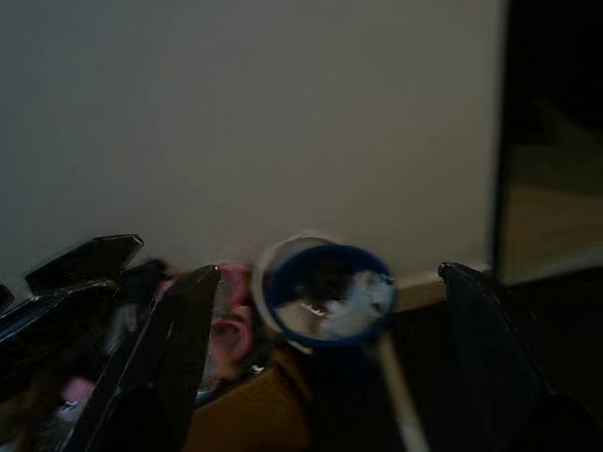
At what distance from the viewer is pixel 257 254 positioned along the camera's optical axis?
99.0 cm

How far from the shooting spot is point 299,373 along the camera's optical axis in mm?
854

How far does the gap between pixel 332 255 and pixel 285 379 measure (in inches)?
12.27

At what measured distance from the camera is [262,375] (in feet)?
2.439

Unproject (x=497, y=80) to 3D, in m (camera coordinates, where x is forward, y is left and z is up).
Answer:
(0.786, -0.407, 0.287)

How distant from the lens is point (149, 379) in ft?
0.224

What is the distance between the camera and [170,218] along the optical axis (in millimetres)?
910

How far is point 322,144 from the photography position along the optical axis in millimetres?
829

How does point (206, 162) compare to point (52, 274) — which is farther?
point (206, 162)

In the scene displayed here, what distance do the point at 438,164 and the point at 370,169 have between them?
15.5cm

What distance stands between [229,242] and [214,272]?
0.859 meters

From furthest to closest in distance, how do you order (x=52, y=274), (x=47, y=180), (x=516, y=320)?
1. (x=47, y=180)
2. (x=52, y=274)
3. (x=516, y=320)

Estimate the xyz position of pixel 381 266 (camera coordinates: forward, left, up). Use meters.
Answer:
(0.923, -0.194, -0.111)

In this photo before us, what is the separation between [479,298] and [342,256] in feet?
2.854

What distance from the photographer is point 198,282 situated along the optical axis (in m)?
0.098

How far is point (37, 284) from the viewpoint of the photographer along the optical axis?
0.558 ft

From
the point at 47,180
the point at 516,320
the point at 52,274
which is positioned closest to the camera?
the point at 516,320

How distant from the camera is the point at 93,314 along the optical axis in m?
0.198

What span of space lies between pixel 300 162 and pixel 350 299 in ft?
1.107

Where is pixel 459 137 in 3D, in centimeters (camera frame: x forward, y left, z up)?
(84.1, -35.0, 18.2)

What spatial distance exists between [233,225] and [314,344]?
0.338 meters

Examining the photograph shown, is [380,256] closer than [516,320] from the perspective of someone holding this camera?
No
